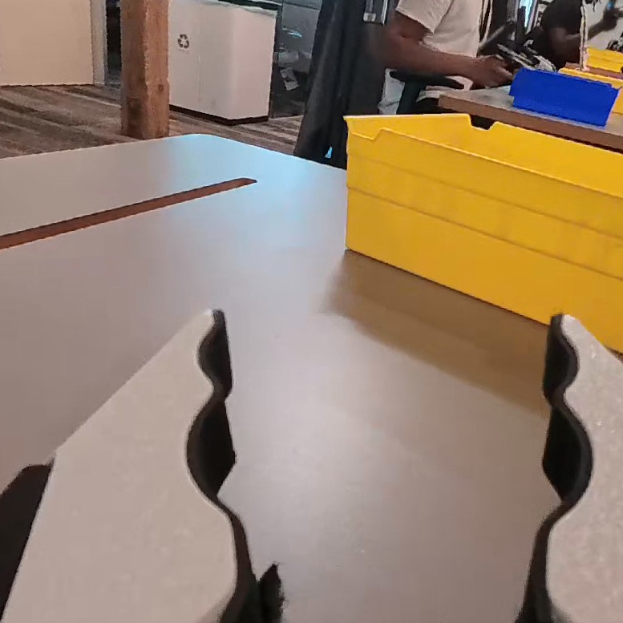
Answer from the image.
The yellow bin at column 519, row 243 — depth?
446 millimetres

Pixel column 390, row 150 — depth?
488 millimetres

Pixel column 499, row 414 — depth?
336 millimetres

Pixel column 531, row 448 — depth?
307 millimetres

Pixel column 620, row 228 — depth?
396 millimetres

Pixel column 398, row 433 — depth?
308 millimetres

